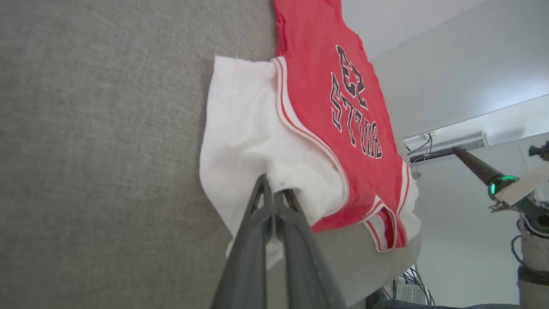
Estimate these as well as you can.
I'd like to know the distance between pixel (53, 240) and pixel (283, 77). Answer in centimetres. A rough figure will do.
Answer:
Just about 15 cm.
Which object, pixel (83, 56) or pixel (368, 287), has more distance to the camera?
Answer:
I'd go with pixel (368, 287).
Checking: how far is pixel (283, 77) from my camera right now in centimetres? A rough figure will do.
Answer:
16 cm.
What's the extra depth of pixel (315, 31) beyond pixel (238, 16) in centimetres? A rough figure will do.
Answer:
Around 7 cm deeper.
